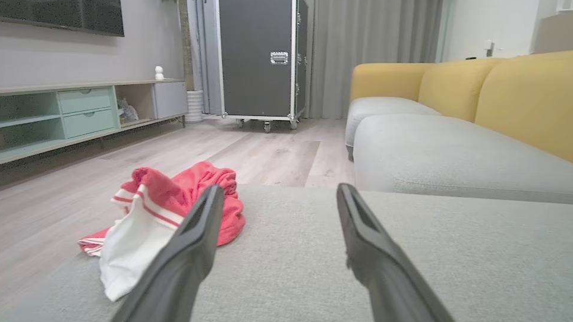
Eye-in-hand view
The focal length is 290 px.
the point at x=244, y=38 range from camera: 8.6 ft.
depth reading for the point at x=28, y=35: 5.8 ft.
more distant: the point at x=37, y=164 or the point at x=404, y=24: The point at x=404, y=24.
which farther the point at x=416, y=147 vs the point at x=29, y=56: The point at x=29, y=56.
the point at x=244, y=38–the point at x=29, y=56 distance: 5.2 ft.
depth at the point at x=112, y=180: 5.2 ft.
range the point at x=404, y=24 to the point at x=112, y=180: 11.2 ft.
